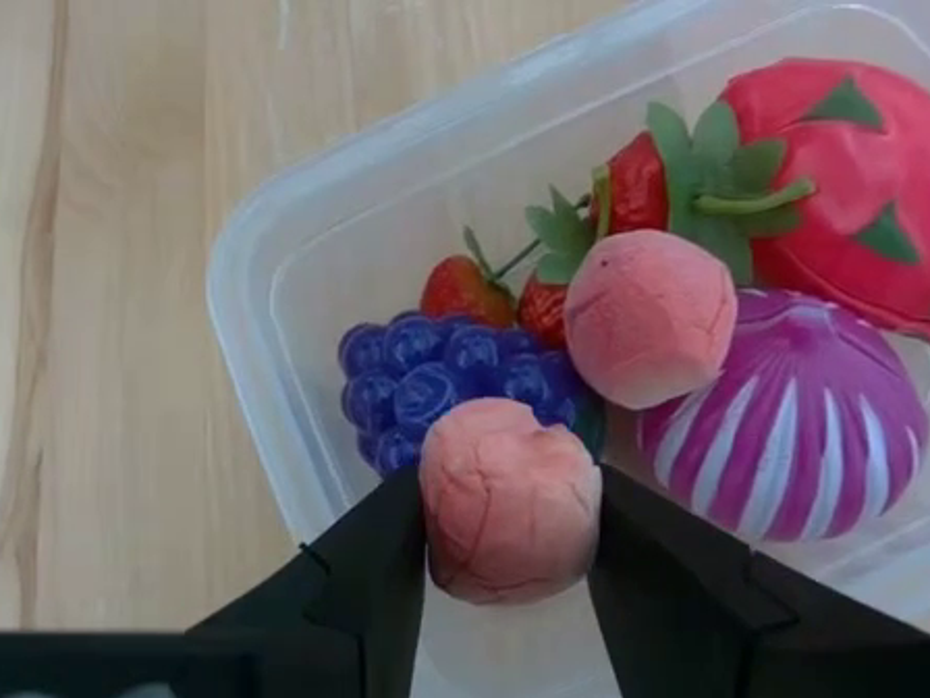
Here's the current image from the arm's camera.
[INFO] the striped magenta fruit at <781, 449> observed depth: 11.6cm
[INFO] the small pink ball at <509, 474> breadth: 2.3cm
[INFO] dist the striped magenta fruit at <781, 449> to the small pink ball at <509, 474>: 5.8cm
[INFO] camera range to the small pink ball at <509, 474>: 8.7cm
